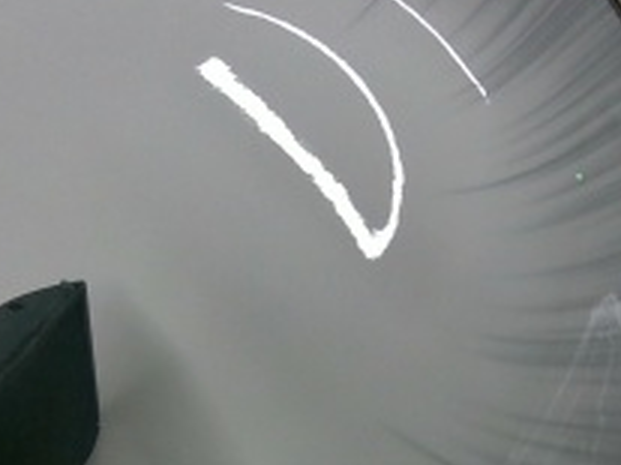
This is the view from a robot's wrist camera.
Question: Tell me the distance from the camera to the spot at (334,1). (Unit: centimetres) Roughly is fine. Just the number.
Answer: 16

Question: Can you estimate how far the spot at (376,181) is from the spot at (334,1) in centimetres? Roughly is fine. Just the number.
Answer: 5

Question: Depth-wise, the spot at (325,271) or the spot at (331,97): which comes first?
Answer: spot at (325,271)

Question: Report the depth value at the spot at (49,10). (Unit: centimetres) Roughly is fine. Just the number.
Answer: 16

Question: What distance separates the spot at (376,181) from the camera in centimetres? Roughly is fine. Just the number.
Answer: 14

